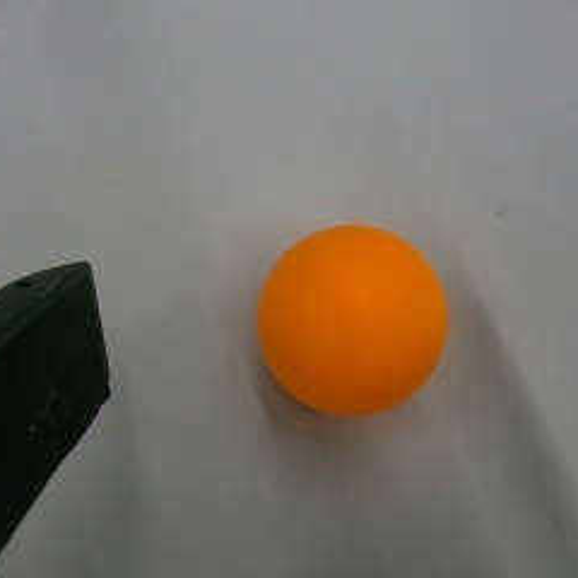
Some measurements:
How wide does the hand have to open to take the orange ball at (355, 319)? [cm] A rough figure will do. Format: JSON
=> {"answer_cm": 4}
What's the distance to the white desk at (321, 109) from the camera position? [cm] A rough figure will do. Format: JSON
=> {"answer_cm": 15}
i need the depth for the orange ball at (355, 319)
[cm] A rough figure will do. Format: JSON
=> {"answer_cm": 10}
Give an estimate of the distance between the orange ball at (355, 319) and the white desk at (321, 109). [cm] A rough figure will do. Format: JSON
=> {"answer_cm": 8}
